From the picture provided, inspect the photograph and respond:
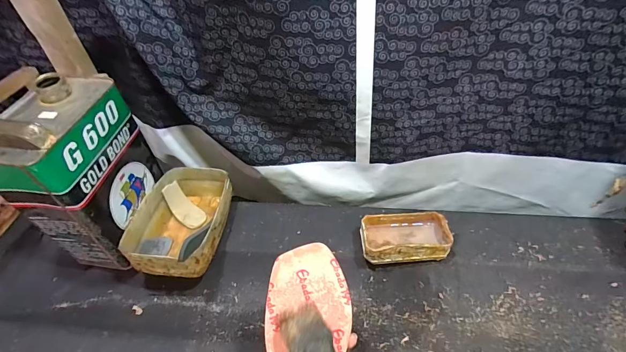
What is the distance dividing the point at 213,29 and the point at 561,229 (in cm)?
65.3

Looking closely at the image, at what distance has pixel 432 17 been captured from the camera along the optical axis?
51.9 cm

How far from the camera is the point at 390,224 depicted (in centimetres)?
52.3

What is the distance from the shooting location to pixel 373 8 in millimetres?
522

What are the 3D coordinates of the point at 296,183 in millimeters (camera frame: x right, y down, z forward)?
(-37, 16, 764)

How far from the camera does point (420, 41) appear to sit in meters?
0.543

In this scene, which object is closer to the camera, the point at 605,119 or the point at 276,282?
the point at 276,282

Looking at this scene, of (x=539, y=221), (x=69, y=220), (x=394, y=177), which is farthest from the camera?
(x=394, y=177)

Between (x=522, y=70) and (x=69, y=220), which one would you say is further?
(x=522, y=70)

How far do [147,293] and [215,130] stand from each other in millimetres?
327

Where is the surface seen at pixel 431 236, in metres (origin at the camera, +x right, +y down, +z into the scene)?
(0.184, 0.093, 0.520)

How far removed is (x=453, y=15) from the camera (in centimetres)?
51.9

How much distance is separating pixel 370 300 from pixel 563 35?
0.521 m

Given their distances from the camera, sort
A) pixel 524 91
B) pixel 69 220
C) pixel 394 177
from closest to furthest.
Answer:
pixel 69 220
pixel 524 91
pixel 394 177

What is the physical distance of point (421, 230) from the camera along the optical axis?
0.523m

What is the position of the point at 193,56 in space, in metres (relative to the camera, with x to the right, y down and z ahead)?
(-0.226, -0.226, 0.634)

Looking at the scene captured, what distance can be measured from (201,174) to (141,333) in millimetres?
259

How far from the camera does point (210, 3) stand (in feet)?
1.772

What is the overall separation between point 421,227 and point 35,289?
61.3cm

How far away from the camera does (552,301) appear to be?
470 mm

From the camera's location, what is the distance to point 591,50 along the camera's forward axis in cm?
54.5

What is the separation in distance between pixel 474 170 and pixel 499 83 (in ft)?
0.718

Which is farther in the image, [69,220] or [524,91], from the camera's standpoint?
[524,91]
